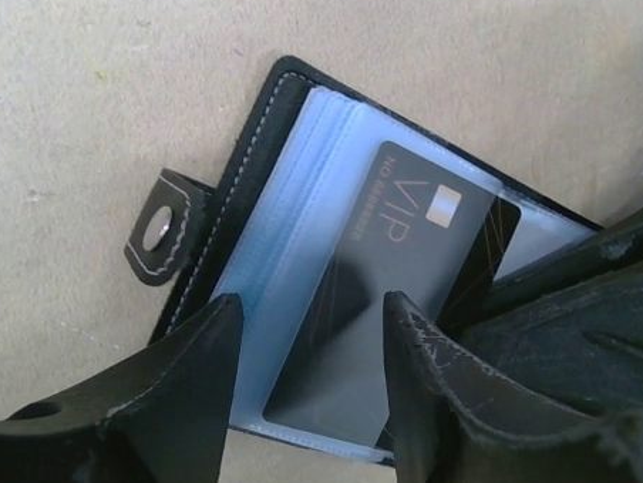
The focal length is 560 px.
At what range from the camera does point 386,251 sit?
0.518 ft

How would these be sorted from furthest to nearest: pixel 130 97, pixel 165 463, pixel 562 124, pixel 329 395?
pixel 562 124, pixel 329 395, pixel 130 97, pixel 165 463

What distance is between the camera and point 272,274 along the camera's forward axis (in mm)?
151

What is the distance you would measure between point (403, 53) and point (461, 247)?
0.199 ft

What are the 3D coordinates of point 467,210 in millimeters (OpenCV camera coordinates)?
(44, -9, 164)

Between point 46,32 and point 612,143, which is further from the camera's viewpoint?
point 612,143

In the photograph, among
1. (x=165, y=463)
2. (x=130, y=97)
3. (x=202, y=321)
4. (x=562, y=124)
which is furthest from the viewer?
(x=562, y=124)

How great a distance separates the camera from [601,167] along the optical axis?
19.5 centimetres

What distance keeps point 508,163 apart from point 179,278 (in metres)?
0.111

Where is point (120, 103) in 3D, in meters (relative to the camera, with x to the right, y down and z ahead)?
(-0.051, -0.035, 0.140)

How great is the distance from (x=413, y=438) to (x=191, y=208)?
59 millimetres

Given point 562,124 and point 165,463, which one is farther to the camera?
point 562,124

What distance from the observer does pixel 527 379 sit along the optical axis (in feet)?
0.496

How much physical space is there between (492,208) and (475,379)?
9.1 cm

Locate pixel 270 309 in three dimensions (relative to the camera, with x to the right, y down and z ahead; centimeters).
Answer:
(-1.4, 1.8, 15.2)

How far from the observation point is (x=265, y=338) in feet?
0.499

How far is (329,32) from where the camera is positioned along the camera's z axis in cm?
15.3

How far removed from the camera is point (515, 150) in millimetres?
181

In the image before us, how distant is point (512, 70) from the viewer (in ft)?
0.574

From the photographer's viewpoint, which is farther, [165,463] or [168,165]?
[168,165]

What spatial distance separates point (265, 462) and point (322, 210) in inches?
3.22

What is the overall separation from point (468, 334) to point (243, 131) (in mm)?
86

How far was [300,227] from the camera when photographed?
151 millimetres
